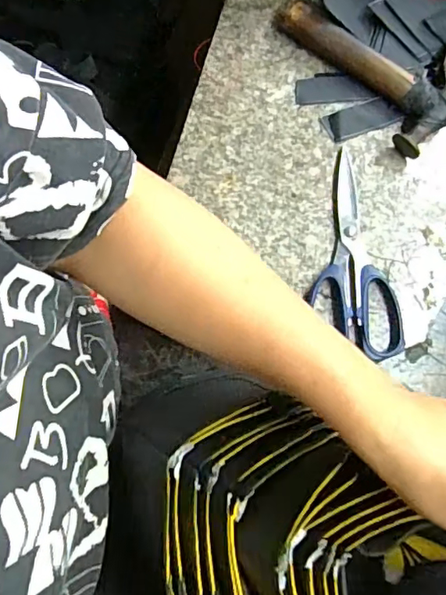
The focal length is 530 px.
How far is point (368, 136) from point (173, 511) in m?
0.35

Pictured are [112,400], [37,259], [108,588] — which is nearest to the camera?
[37,259]

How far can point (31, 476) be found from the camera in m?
0.30

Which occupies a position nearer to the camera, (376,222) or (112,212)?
(112,212)

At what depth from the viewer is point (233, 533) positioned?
36.9 cm

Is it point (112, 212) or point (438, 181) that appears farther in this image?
point (438, 181)

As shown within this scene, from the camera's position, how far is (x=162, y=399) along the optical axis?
46.9 cm

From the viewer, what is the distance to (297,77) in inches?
19.28

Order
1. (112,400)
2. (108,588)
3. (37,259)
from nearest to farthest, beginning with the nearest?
(37,259) < (112,400) < (108,588)

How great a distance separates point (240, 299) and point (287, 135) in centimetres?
24.5

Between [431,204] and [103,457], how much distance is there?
1.142ft

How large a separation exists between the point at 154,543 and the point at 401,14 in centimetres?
51.4

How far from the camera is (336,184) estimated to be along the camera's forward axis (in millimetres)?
475

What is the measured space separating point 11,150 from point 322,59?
367mm

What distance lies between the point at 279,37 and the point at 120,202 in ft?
1.04

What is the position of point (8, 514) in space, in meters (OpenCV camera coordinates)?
(-0.107, 0.105, 0.289)

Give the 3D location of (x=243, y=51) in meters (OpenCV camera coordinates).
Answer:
(0.021, -0.247, 0.492)

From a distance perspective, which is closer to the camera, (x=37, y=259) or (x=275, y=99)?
(x=37, y=259)

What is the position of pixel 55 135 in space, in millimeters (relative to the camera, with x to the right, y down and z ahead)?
(-78, -77, 238)

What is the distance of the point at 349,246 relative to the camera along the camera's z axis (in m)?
0.47

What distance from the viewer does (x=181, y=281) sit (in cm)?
29.9

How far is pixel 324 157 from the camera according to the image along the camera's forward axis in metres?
0.48

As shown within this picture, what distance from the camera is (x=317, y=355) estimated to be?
30.1 cm
